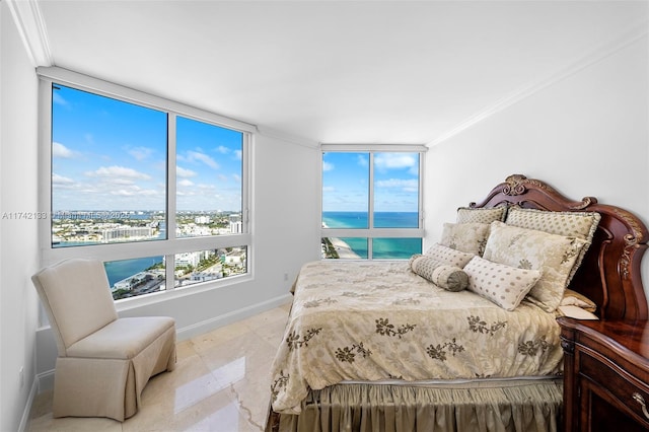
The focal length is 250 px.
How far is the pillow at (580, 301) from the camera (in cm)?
157.4
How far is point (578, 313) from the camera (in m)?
1.514
